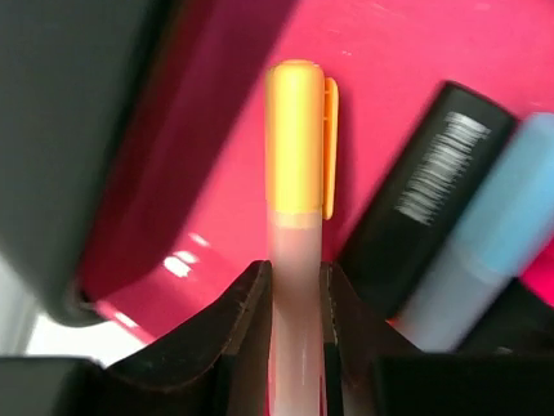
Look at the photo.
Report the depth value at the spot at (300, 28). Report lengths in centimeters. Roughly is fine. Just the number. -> 15
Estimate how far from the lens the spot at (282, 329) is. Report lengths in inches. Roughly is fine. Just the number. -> 6
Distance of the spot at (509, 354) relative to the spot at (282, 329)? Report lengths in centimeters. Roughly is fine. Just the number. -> 11
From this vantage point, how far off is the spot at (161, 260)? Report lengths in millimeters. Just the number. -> 193
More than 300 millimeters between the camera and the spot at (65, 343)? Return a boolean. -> True
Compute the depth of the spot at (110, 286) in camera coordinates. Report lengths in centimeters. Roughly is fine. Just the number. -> 18
